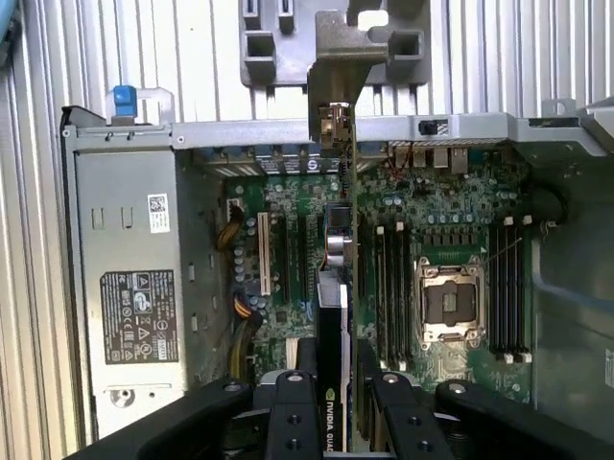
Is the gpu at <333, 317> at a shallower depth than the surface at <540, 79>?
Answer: yes
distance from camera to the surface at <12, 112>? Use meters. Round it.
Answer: approximately 0.40 m
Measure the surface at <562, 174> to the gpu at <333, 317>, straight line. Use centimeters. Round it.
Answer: approximately 33 cm
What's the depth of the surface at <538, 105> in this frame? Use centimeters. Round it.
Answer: approximately 41 cm
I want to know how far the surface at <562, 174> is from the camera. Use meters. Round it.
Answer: approximately 0.35 m
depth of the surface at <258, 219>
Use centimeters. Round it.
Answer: approximately 39 cm
